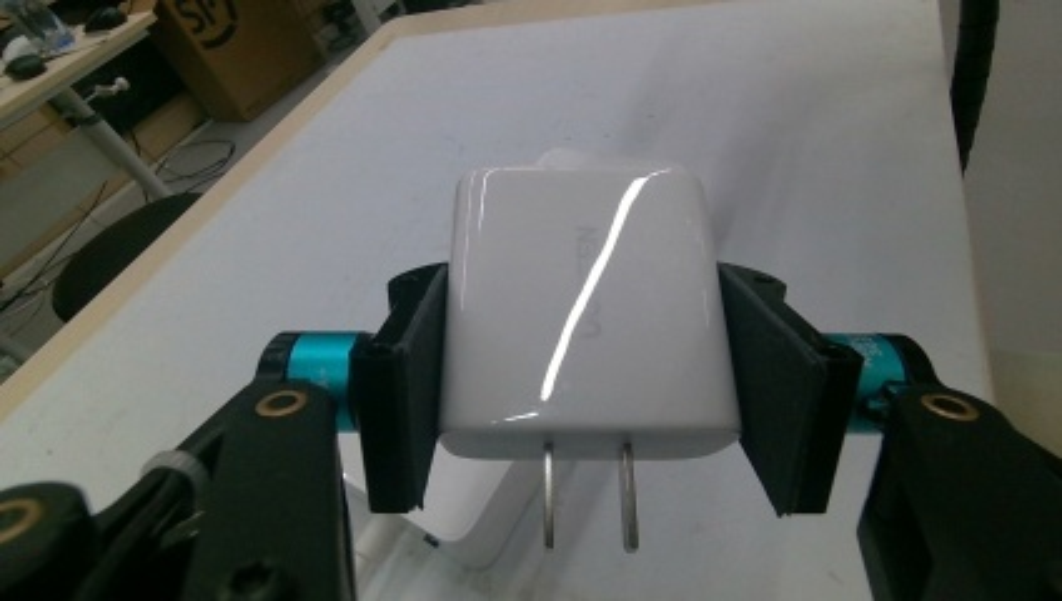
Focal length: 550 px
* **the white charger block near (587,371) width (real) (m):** 0.047
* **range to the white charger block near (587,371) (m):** 0.089
